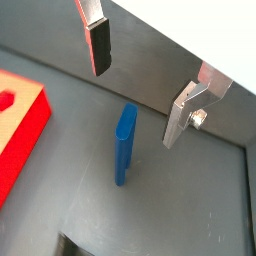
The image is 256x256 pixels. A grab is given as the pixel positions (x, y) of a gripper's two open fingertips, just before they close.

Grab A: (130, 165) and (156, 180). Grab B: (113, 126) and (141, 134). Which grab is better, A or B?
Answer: B

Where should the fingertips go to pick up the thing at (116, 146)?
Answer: [[110, 133], [139, 146]]

